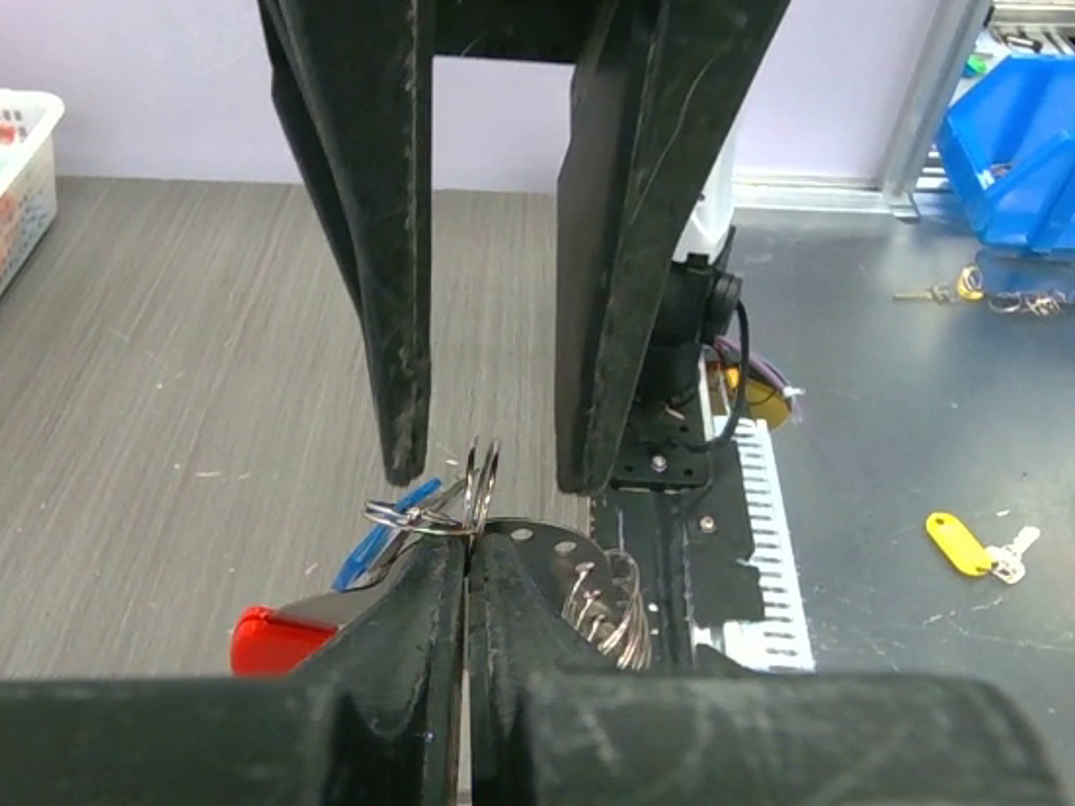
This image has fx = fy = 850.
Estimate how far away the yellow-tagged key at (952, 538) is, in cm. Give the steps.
Real size ≈ 4.8 cm
Endpoints: (931, 514), (984, 574)
Size in pixels = √((984 - 931)² + (574 - 514)²) = 80 px
Depth = focal length × real size / size in pixels = 850 × 4.8 / 80 = 51.0 cm
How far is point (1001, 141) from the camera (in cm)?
80.6
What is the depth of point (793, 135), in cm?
79.4
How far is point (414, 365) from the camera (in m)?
0.118
